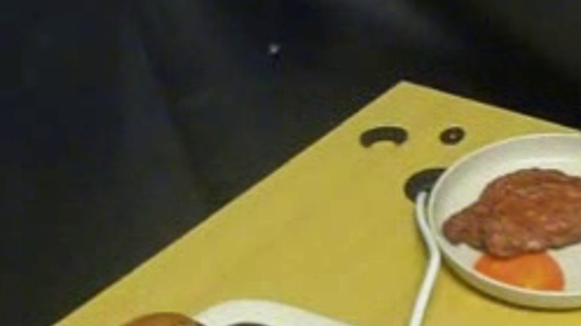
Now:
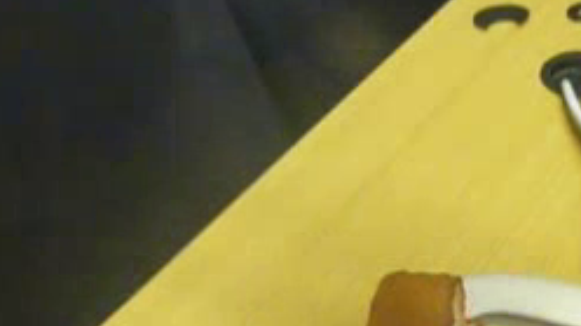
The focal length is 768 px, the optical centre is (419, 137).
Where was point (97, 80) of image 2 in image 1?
[46, 163]
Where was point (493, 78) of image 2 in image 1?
[363, 187]
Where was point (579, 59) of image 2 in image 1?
[436, 174]
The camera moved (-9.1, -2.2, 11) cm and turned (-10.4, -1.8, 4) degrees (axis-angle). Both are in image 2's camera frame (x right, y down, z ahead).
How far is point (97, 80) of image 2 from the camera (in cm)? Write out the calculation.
Same point in image 1: (46, 163)
Lens distortion: too large to triangulate
Depth ≈ 80.3 cm
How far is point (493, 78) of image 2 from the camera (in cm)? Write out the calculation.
Same point in image 1: (363, 187)
Lens distortion: too large to triangulate
Depth ≈ 61.0 cm
